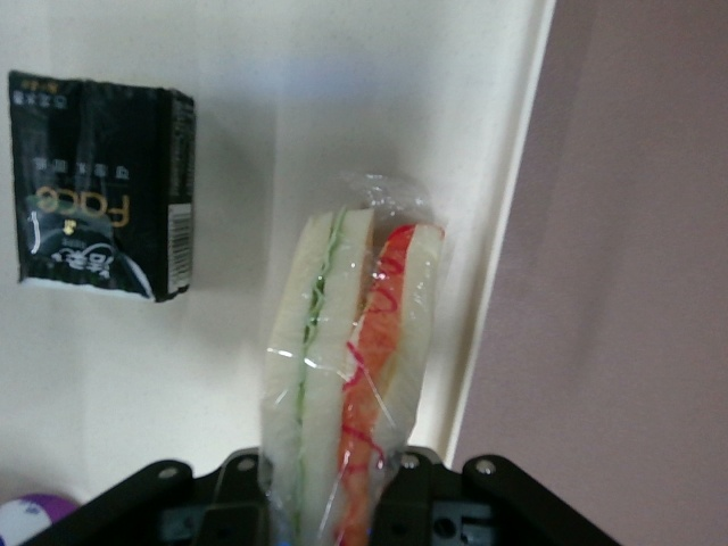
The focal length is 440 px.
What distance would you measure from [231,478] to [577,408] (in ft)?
0.49

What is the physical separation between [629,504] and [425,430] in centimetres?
10.1

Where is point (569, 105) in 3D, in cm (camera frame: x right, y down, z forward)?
(7.7, -6.5, 16.7)

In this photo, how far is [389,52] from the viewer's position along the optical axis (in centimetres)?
16.1

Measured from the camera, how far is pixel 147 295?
0.15 meters

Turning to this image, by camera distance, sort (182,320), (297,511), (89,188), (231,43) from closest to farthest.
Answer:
(297,511), (89,188), (231,43), (182,320)

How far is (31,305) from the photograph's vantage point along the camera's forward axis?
0.18 m

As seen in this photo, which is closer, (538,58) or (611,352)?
(538,58)

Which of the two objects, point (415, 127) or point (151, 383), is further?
point (151, 383)

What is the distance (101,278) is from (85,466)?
108mm

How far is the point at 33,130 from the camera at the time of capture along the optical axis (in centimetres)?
13.9

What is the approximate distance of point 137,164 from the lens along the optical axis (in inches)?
5.53

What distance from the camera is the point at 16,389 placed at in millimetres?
191

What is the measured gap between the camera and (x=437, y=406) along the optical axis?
0.617ft

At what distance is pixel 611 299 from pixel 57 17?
0.24 m

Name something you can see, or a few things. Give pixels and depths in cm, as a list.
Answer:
- tray (375, 104): 16.5 cm
- sandwich (340, 364): 11.4 cm
- black packet (99, 187): 14.1 cm

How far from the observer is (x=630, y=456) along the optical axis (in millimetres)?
194

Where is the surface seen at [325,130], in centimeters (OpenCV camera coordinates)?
(-1.6, -5.5, 16.7)
